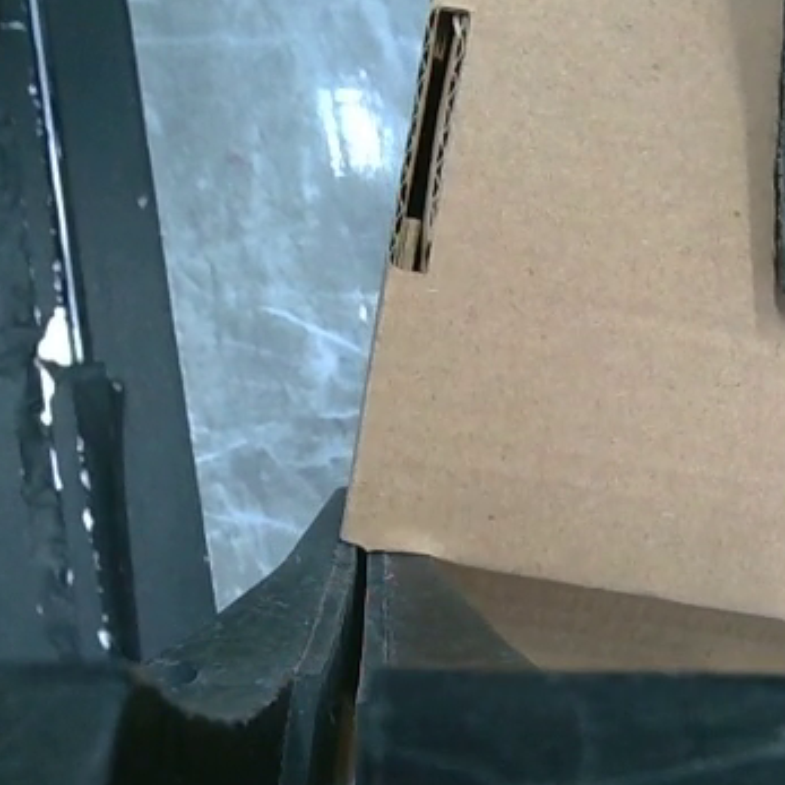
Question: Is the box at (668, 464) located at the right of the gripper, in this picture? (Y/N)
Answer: Y

